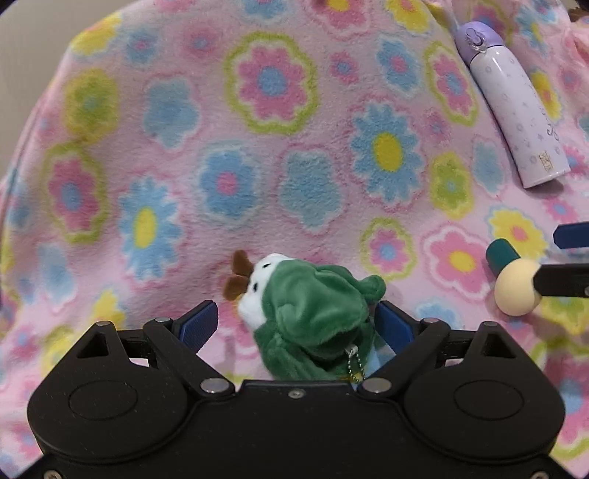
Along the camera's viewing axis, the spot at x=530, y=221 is 17.8 cm out.
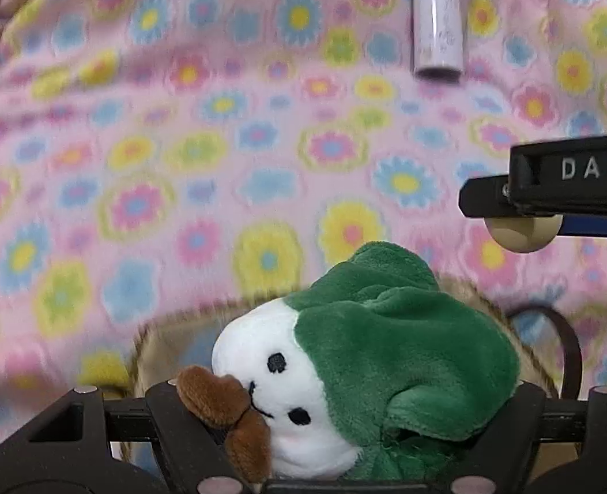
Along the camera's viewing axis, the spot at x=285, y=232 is 31.4 cm out.
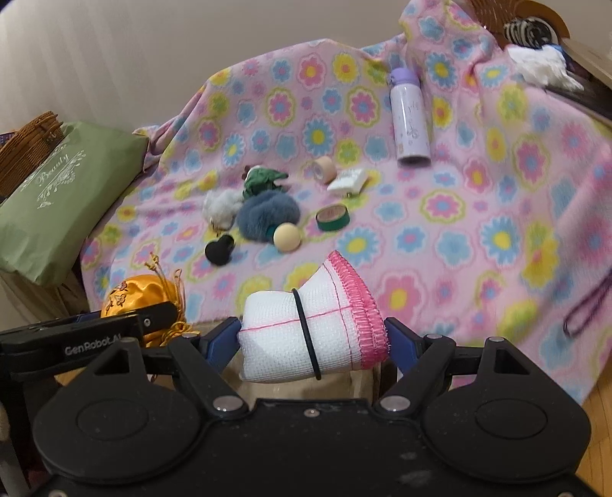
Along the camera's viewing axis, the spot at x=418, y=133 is 44.5 cm out.
